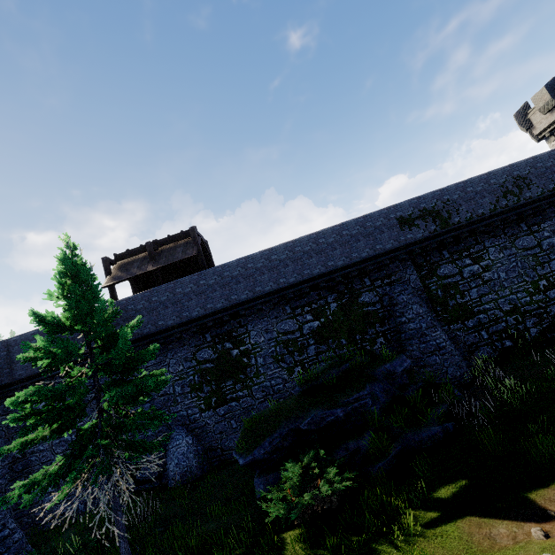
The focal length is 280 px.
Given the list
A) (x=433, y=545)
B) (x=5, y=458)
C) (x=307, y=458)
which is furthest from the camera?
(x=5, y=458)

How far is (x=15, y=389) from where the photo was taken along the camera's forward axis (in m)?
16.4

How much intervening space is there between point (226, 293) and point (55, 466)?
10.2 m

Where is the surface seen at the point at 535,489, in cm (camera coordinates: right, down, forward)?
(597, 493, 654)

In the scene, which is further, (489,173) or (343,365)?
(489,173)

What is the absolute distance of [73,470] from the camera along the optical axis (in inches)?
304

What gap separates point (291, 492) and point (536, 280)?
17.9 meters

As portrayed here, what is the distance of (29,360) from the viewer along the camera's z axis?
8.92 m

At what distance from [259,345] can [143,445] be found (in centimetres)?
784

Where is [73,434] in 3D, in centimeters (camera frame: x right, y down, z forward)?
(-1160, 895, 1616)

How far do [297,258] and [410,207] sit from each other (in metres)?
7.44

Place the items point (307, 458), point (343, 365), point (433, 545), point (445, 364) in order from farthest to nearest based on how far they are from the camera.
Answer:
point (445, 364), point (343, 365), point (307, 458), point (433, 545)

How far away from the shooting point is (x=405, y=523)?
6.85m

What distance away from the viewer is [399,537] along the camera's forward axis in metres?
6.45

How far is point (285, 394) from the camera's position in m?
16.0

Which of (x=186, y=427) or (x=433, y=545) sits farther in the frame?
(x=186, y=427)

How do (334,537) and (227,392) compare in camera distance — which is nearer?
(334,537)

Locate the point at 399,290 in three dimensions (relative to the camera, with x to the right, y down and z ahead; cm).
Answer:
(700, 77, 1620)

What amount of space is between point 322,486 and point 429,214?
15360 mm

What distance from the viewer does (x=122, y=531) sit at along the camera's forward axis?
847 cm

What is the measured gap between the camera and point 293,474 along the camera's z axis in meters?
8.10

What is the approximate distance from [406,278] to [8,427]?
24.6 meters

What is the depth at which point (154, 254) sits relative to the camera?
18427 millimetres
